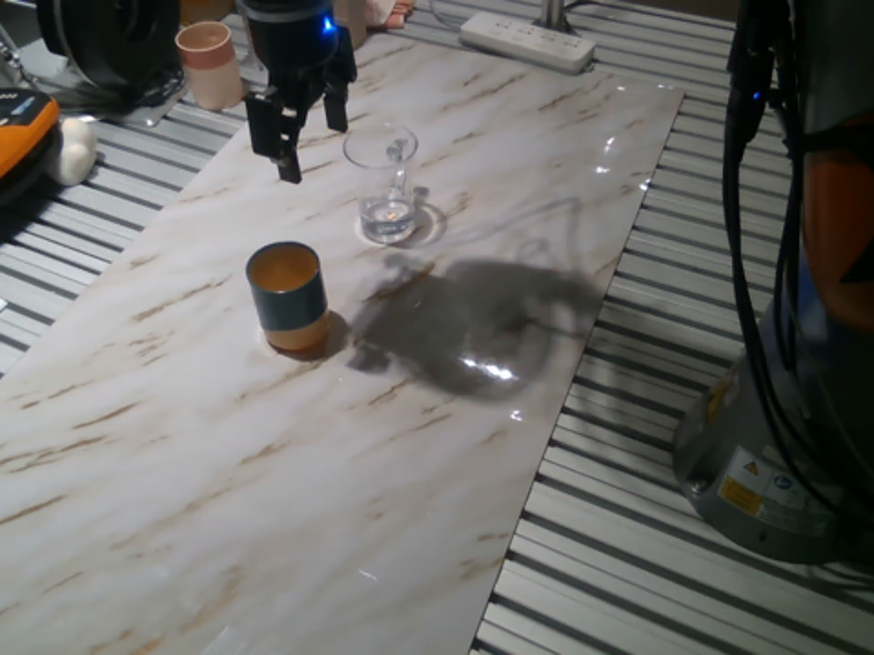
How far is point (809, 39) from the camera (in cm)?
48.5
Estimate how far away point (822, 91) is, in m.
0.484
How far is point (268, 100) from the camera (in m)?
0.719
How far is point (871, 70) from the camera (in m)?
0.459
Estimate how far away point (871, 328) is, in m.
0.512
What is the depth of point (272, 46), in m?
0.711
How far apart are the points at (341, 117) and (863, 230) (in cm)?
51.7
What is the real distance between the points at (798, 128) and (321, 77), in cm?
43.0
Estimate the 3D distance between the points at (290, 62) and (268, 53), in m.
0.020
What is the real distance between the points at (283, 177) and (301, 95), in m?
0.081
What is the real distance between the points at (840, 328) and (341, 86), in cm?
50.6
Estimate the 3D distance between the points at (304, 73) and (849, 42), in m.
0.455
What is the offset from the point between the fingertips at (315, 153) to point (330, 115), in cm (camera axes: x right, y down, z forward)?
1.3, -4.2, 1.6
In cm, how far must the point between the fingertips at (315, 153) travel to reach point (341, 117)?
4.7
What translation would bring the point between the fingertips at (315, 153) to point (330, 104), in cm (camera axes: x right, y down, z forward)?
1.4, -5.0, 0.5
